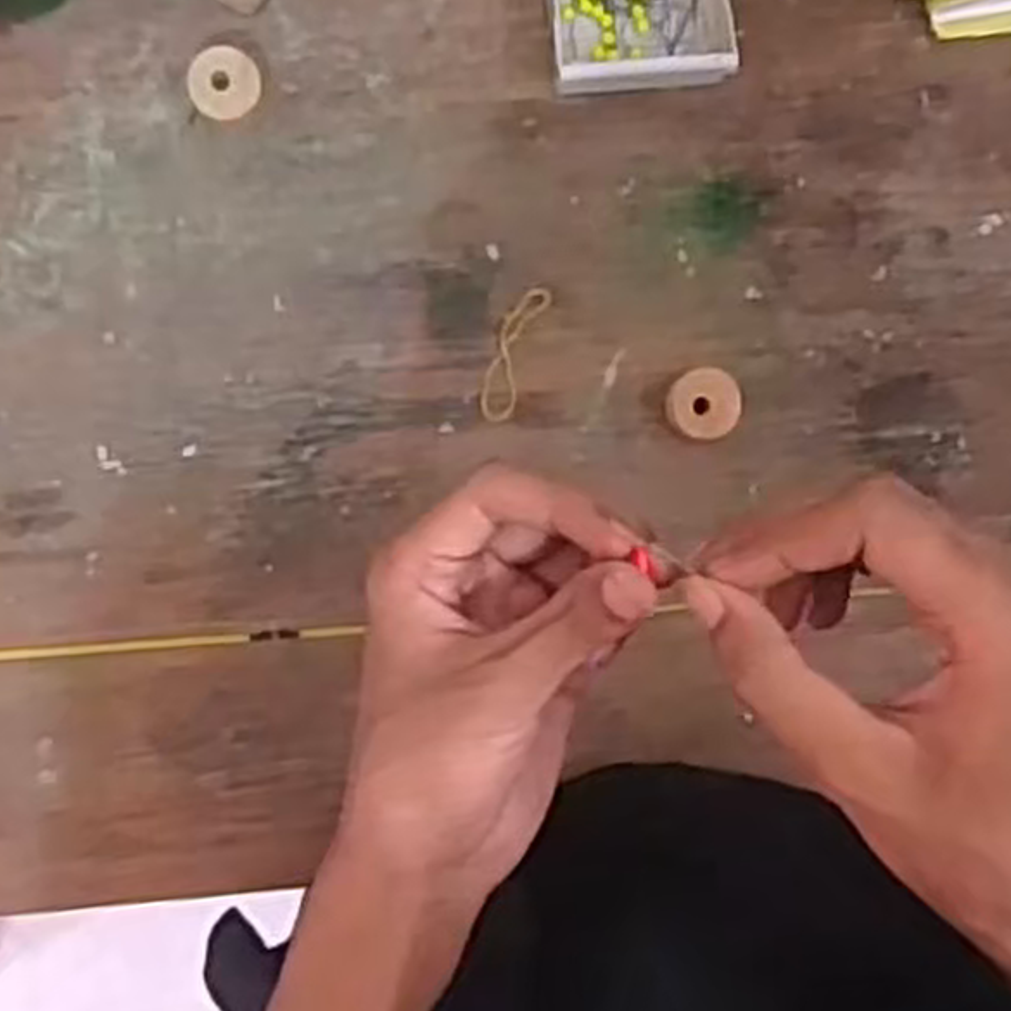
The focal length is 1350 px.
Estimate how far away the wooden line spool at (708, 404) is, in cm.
64.5
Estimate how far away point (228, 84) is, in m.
0.623
